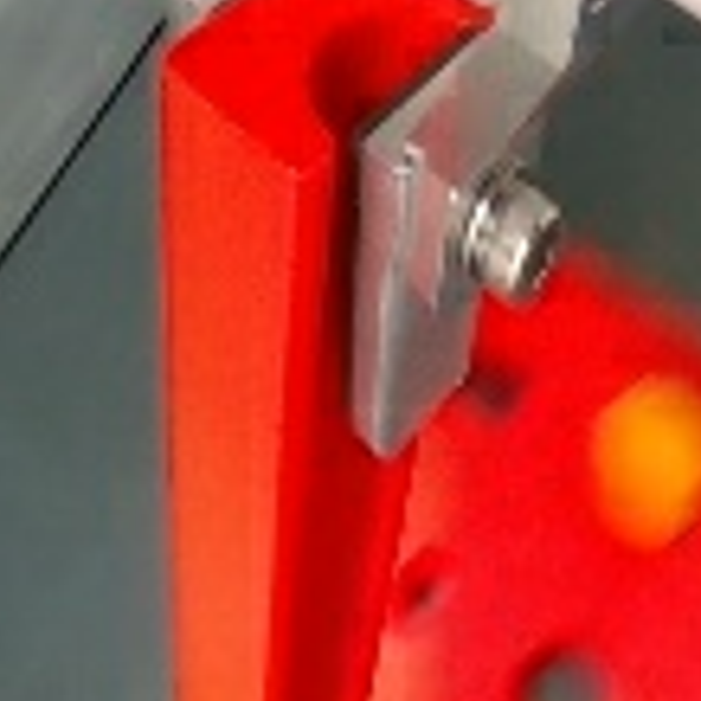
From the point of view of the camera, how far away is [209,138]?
123 mm

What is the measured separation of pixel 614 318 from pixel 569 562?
0.075m

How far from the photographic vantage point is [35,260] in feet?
1.752

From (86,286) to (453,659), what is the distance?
0.829ft

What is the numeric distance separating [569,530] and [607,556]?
1.6cm

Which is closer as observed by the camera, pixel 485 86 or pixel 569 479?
pixel 485 86

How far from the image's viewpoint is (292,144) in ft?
0.389

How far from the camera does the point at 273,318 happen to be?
12.9cm

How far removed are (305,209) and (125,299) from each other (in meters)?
0.411

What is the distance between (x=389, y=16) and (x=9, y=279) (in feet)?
1.452

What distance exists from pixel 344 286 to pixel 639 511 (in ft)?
0.788

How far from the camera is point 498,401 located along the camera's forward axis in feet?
1.386

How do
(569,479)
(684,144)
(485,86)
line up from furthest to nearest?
1. (684,144)
2. (569,479)
3. (485,86)

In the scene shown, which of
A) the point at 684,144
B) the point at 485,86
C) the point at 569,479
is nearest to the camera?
the point at 485,86

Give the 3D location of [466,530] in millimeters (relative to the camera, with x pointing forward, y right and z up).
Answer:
(396, 45, -54)

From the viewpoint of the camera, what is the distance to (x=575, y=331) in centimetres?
40.6

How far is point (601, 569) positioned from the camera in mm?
380

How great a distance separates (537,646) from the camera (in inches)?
14.93

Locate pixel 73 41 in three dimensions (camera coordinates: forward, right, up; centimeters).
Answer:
(53.2, -14.5, 12.0)

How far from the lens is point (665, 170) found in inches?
18.39

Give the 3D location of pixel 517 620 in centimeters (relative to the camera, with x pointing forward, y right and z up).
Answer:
(38.2, 6.4, -7.8)

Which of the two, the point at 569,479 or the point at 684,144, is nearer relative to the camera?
the point at 569,479

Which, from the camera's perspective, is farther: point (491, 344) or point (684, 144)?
point (684, 144)
